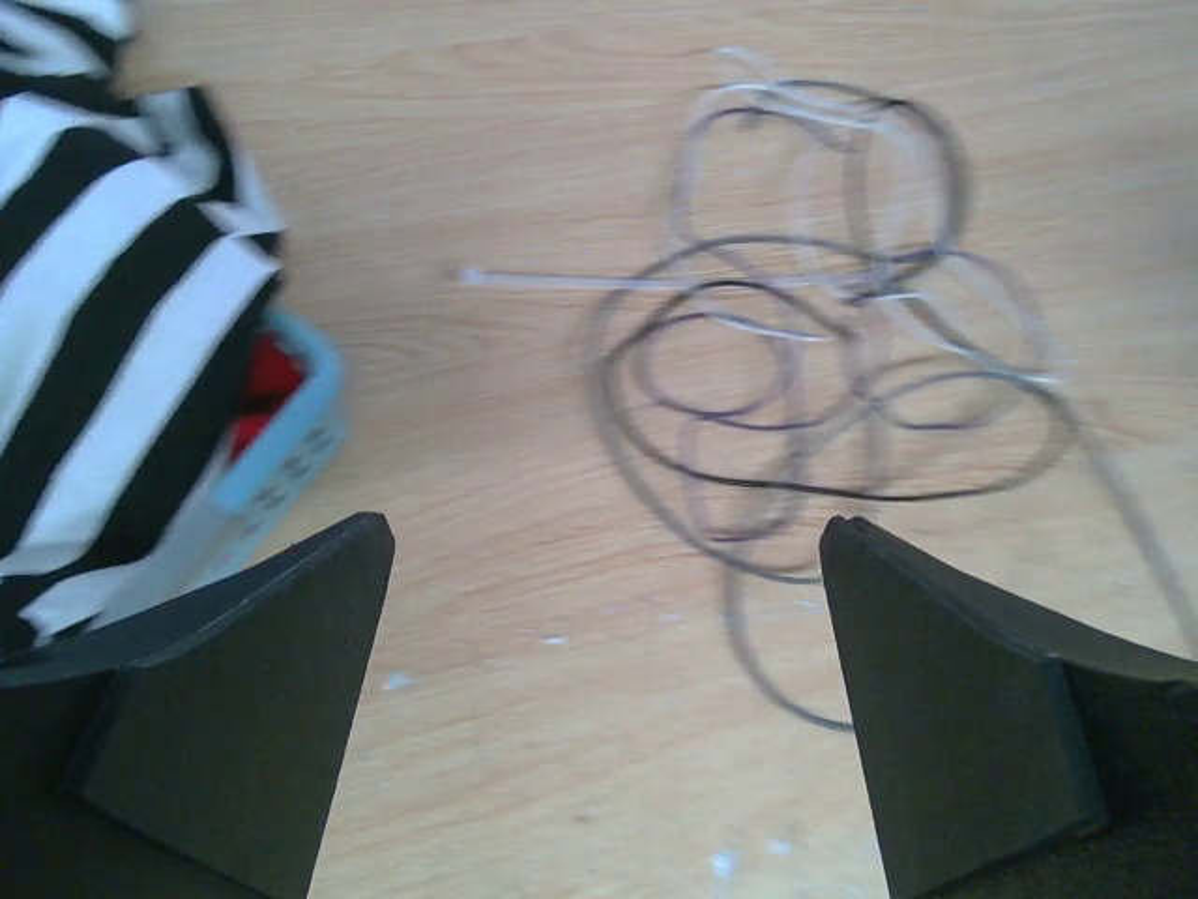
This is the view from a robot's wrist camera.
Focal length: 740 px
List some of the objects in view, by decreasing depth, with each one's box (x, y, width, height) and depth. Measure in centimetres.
- tangled gray cable: [464, 49, 734, 681]; 37.3 cm
- red cloth: [230, 332, 75, 127]; 26.5 cm
- light blue plastic basket: [191, 311, 157, 277]; 24.2 cm
- black and white striped cloth: [0, 0, 281, 656]; 22.9 cm

